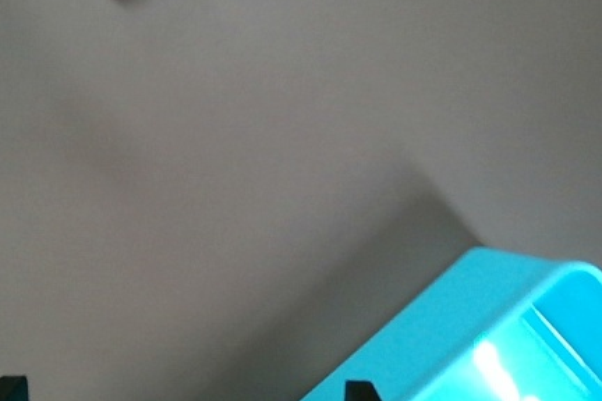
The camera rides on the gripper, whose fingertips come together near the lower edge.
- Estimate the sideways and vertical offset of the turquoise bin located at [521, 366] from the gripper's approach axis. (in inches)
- You'd move 8.3 inches right and 3.1 inches down.
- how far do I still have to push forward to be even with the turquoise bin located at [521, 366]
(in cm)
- That'd be 18.6 centimetres.
